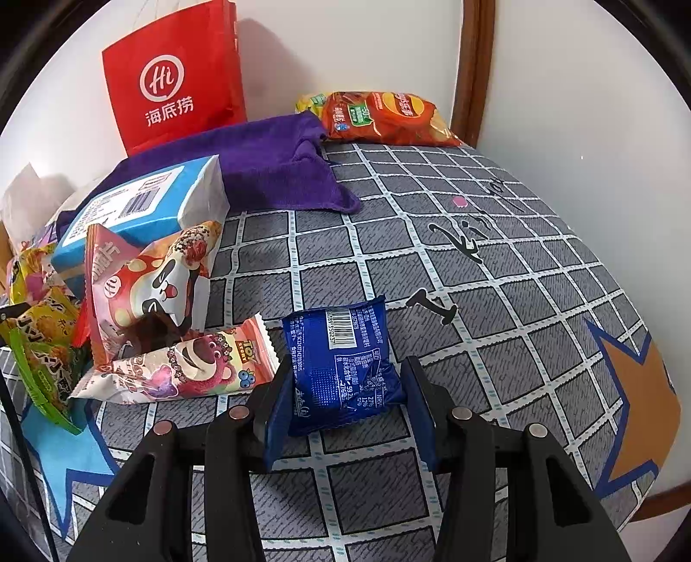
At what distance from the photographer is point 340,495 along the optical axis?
0.278 feet

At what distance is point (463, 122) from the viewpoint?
0.48 metres

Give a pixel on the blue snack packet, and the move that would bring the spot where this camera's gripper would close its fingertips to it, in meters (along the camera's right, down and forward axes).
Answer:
(339, 363), offset (-0.006, -0.008, -0.022)

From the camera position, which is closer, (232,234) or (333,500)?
(333,500)

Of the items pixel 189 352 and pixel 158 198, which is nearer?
pixel 189 352

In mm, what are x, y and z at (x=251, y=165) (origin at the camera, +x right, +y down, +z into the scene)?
(-120, -154, 275)

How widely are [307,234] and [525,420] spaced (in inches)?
7.23

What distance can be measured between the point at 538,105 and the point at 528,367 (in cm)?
48.0

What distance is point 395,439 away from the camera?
0.329ft

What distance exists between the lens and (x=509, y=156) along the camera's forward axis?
0.42m

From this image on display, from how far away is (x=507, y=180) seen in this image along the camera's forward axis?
28.3cm

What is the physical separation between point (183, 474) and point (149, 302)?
7.4cm

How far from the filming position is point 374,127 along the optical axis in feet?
0.99

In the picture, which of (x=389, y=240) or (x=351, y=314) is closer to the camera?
(x=351, y=314)

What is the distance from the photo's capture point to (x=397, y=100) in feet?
1.02

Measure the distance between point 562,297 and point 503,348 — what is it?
82 millimetres

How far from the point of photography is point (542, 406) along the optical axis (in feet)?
0.34

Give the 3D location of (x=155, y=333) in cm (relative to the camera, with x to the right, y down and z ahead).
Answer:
(-9.6, 1.9, 10.3)
